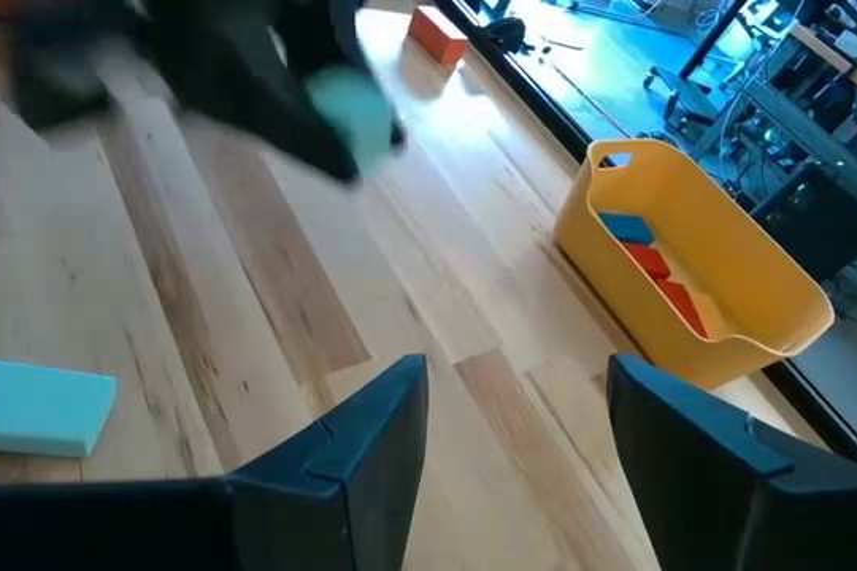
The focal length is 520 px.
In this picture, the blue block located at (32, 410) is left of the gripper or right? left
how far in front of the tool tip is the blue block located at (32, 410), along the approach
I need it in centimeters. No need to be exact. 6 cm
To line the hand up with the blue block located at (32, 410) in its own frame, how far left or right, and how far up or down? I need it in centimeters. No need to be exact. 17 cm to the left, then 5 cm down
